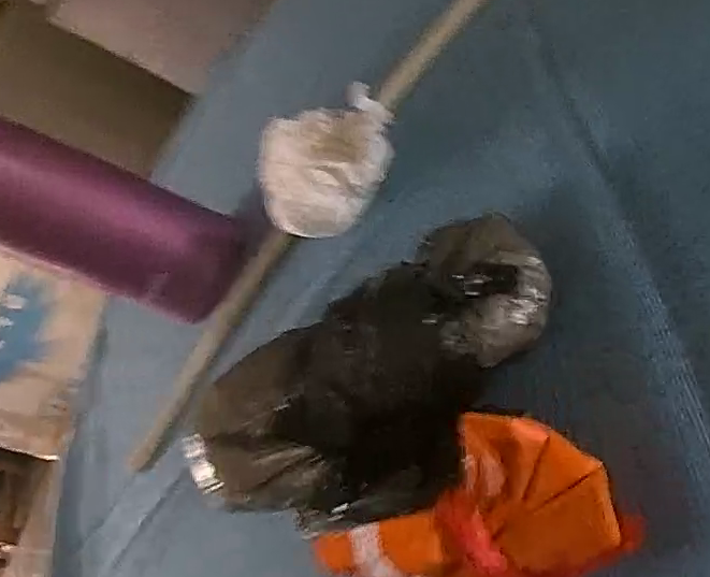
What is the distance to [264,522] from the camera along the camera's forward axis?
0.813ft

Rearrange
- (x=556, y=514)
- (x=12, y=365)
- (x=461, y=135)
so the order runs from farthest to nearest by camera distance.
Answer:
(x=12, y=365) → (x=461, y=135) → (x=556, y=514)

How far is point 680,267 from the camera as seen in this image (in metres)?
0.159

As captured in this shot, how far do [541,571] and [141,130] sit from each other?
101.4 centimetres

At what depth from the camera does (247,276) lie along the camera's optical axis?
333 millimetres

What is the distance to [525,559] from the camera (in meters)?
0.138

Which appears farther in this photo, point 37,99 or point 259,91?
point 37,99

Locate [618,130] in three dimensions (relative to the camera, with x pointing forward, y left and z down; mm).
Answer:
(194, -80, -53)

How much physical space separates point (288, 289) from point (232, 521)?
0.347ft

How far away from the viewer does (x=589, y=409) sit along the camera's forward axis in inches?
6.38

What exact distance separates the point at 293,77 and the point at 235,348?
188 mm

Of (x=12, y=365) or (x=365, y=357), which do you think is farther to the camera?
(x=12, y=365)

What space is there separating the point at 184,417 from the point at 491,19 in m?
0.247

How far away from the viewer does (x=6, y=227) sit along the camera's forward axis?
292 mm

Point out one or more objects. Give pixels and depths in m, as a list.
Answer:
- orange wrapper (489, 550): 0.142 m

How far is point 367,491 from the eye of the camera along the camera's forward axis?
0.179m

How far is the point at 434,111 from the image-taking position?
272 mm

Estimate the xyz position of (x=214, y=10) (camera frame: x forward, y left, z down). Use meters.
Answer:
(0.686, 0.159, -0.318)
